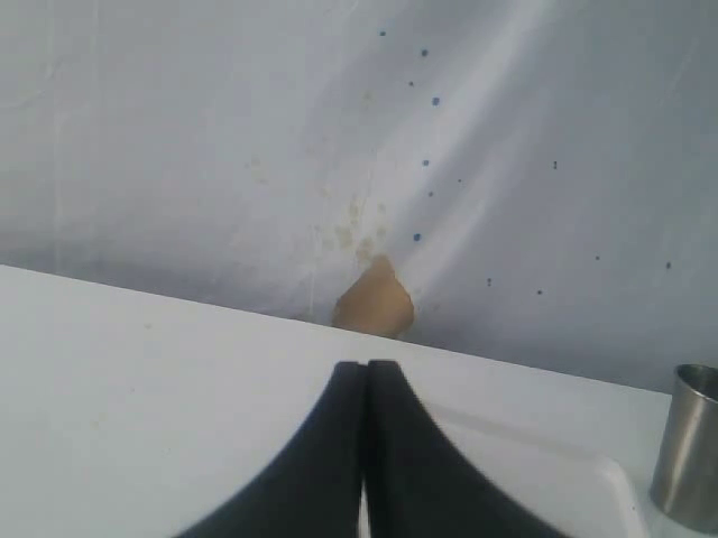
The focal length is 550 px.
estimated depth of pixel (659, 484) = 0.508 metres
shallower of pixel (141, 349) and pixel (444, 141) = Pixel (141, 349)
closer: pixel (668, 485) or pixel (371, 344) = Pixel (668, 485)
